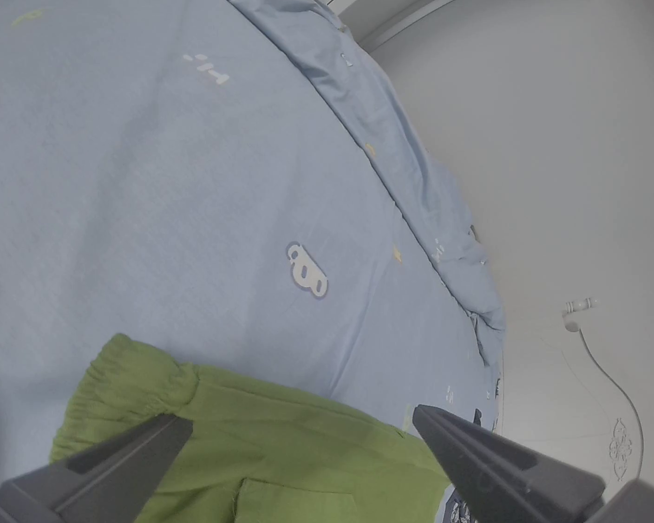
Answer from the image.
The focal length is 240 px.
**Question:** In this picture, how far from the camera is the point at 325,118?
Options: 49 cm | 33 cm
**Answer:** 33 cm

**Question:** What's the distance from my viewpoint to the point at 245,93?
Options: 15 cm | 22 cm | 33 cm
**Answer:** 22 cm

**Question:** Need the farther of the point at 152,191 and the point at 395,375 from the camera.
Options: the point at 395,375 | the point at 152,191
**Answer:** the point at 395,375

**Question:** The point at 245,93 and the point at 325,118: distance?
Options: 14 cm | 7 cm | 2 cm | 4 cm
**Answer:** 14 cm

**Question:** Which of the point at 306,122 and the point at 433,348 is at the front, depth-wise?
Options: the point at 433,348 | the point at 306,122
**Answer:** the point at 306,122

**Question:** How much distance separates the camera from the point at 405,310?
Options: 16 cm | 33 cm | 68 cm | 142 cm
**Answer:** 33 cm

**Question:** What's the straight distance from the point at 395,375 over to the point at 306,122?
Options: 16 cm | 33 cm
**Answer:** 33 cm

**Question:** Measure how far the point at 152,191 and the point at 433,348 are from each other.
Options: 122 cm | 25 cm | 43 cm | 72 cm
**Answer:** 43 cm

